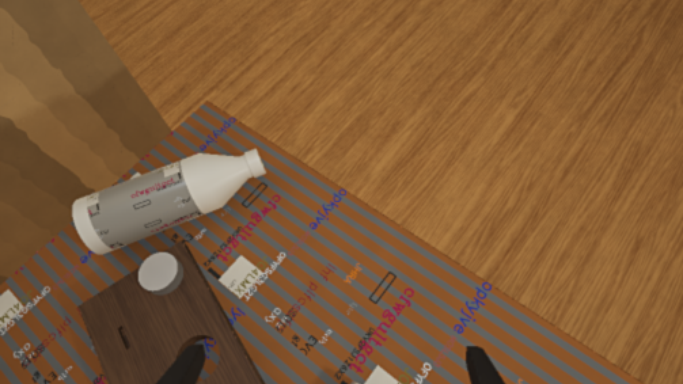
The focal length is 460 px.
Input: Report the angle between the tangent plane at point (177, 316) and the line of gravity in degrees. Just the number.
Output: 90
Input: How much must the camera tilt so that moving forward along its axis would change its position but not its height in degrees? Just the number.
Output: 60
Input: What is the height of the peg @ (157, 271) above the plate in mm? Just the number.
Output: 15
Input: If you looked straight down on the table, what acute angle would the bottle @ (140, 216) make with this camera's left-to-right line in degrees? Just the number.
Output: 22
